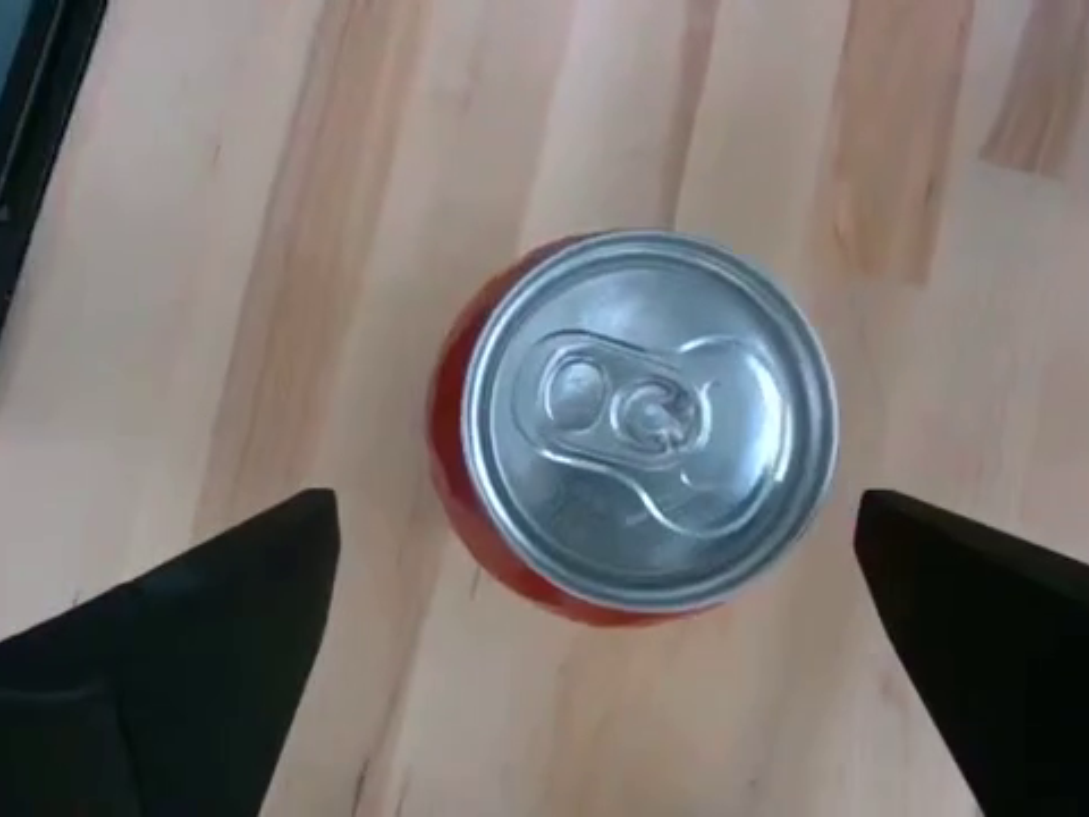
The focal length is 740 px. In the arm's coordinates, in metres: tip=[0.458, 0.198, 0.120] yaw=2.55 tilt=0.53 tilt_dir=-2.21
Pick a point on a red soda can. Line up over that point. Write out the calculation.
Red soda can: pixel (638, 432)
Where the gripper would land: (618, 526)
Error right in the picture ≈ 0.002 m
Error up in the picture ≈ 0.012 m
Picture right, in the arm's axes = (cos(yaw), sin(yaw)) = (cos(2.55), sin(2.55)) = (-0.830, 0.558)
Picture up, in the arm's axes = (-sin(yaw), cos(yaw)) = (-0.558, -0.830)
Move = error right × picture right + error up × picture up = 0.002 × (-0.830, 0.558) + 0.012 × (-0.558, -0.830) = (-0.008, -0.009) m
Target = tip + move = (0.458, 0.198) + (-0.008, -0.009) = (0.450, 0.189) m
Distance to move = √((-0.008)² + (-0.009)²) = 0.012 m
Lined up to begin with (within 0.02 m)? 0.012 < 0.02, so yes
